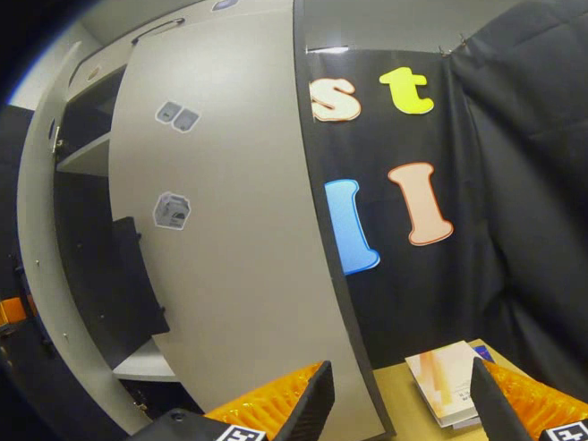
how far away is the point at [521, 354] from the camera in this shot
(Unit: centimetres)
69.4cm.
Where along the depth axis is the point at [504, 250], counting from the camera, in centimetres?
77.6cm.
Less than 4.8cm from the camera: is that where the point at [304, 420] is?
Nope.
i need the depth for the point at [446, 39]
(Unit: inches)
38.7in.
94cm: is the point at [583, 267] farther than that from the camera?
Nope.
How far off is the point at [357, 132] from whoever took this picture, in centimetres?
93.2cm.
